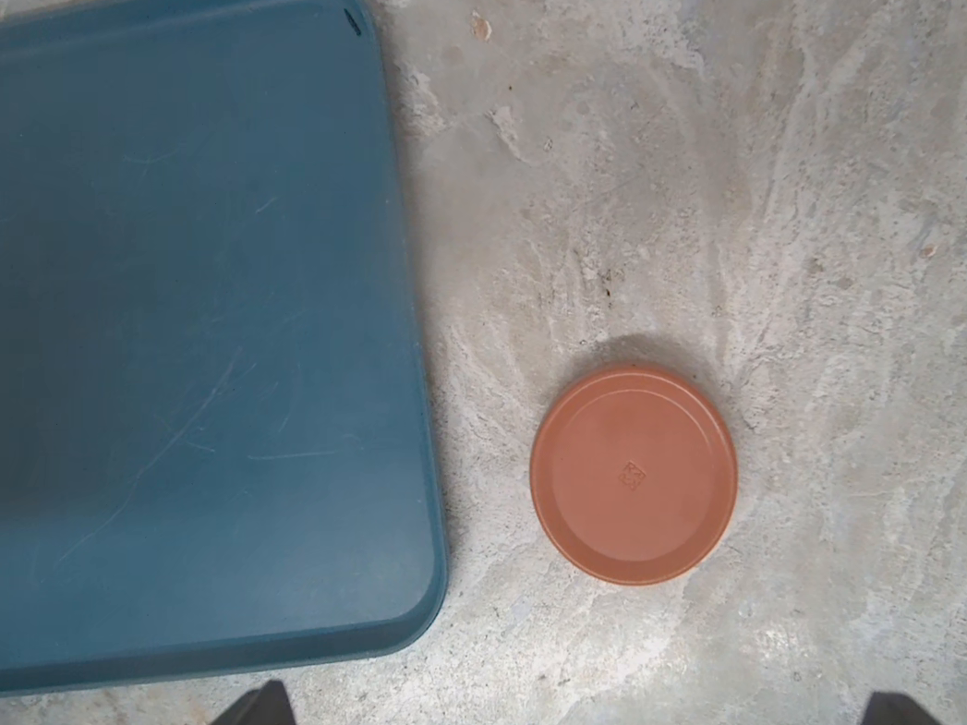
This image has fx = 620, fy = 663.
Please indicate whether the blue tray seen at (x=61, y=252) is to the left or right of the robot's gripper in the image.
Left
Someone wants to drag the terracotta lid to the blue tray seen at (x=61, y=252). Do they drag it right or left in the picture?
Left
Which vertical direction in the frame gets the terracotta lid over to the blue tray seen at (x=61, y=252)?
Up
